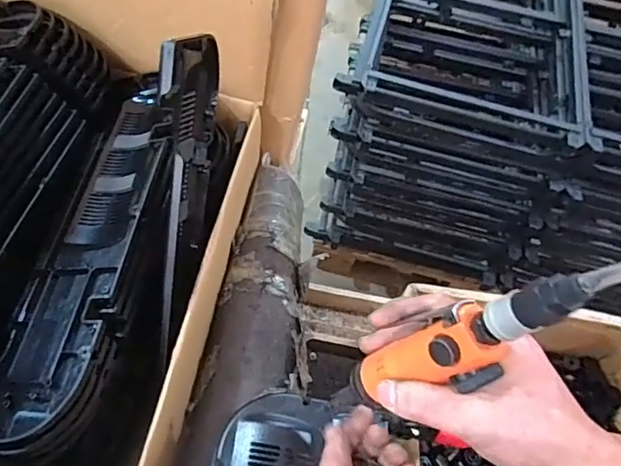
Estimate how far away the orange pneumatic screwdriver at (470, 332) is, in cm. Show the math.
Edges: (368, 405), (581, 275)
Real span across the line of sight: about 16.2 cm
Span in the image = sqrt((581 - 368)^2 + (405 - 275)^2) = 250 px
Focal length: about 520 px
Depth = focal length * real span / span in the image = 520 * 16.2 / 250 = 33.7 cm
